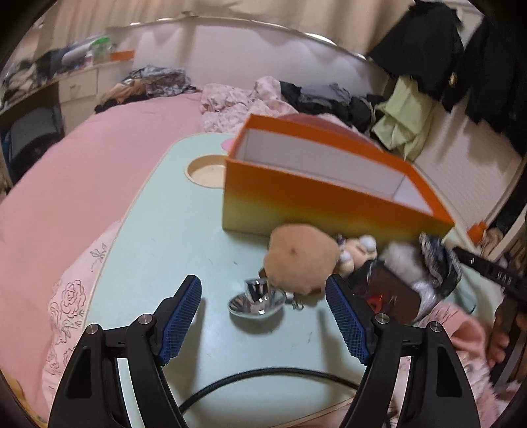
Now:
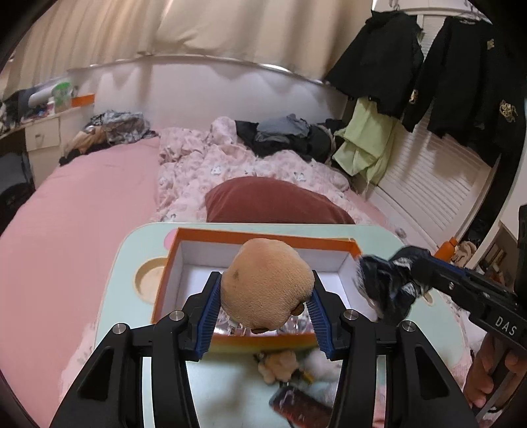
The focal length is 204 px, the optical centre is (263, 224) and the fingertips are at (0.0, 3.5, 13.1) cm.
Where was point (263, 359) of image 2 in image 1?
[341, 240]
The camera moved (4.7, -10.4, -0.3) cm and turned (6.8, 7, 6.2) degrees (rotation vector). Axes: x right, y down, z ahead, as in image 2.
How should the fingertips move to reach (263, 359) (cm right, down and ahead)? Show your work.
Same point in image 1: (341, 240)
Lens distortion: too large to triangulate
Depth: about 16.8 cm
Right of the camera: about 0.0 cm
Down from the camera: about 13.2 cm
From the fingertips = (right, down, depth) - fingertips = (0.0, 13.2, 16.8) - (0.0, 3.5, 13.1) = (0.0, 9.7, 3.7) cm
Would the fingertips close on that exact spot? no
